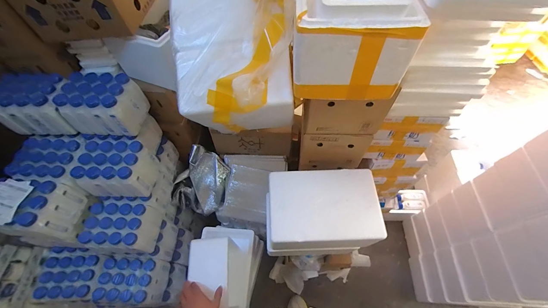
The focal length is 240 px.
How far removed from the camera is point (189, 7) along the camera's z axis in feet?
1.852

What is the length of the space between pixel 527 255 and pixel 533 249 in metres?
0.031

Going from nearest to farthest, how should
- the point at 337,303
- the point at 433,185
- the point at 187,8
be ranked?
the point at 187,8 → the point at 337,303 → the point at 433,185

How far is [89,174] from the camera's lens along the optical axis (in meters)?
0.749

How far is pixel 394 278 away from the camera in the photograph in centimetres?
135.6

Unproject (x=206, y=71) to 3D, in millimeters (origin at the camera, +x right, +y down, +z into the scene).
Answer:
(-159, -195, 570)

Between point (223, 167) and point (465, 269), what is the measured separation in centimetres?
111.9

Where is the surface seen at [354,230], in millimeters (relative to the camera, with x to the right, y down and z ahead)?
(238, 227, 713)

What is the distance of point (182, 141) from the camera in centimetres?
107.8

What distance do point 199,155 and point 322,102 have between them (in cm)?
65.4

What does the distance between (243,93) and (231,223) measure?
3.017 feet

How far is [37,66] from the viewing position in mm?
847

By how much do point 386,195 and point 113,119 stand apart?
3.620 feet

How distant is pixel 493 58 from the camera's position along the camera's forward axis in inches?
79.08

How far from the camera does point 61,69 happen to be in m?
0.921

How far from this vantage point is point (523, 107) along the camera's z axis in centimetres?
188.7

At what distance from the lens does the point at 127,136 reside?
0.815 metres

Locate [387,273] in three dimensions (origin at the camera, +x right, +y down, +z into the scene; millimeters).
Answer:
(645, 680, 1366)

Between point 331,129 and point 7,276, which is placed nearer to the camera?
point 331,129

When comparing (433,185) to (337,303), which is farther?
(433,185)

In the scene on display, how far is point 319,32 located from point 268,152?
72.1cm

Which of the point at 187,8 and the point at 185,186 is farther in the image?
the point at 185,186

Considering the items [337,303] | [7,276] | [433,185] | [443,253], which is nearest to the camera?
[7,276]
